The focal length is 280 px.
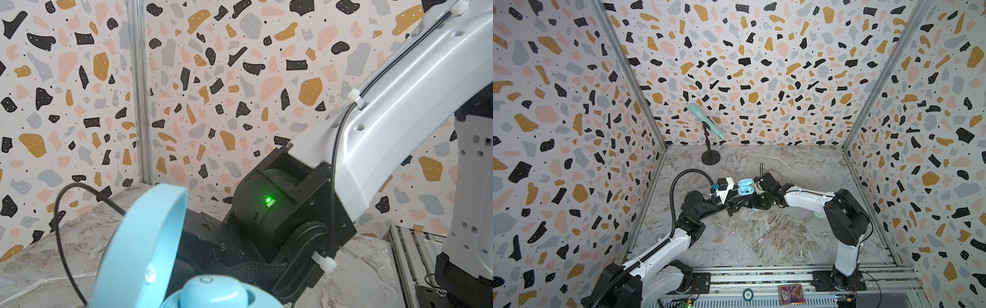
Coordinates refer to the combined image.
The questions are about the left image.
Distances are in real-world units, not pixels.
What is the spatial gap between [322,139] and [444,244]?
11.66 inches

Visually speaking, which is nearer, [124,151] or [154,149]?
[124,151]

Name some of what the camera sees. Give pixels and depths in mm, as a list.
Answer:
- seated blue earbud [211, 294]: 79 mm

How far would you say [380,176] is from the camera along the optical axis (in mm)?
217

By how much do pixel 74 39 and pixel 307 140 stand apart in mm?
618

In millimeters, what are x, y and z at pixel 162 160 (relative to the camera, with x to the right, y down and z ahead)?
(-276, 21, 894)

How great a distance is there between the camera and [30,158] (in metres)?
0.545

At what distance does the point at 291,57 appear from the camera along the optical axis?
707 mm

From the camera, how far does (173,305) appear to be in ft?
0.257

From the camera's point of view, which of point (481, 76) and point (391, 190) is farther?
point (391, 190)

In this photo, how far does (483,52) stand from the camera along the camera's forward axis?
0.225 meters

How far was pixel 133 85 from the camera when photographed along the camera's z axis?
809 mm

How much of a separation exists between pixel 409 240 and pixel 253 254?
0.631m

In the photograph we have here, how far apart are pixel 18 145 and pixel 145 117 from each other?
37.1 centimetres

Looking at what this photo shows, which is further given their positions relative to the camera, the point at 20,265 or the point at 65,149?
the point at 65,149

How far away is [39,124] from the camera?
1.823 feet

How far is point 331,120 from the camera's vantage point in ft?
0.782

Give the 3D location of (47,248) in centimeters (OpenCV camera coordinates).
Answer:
(-41.3, 18.2, 53.5)
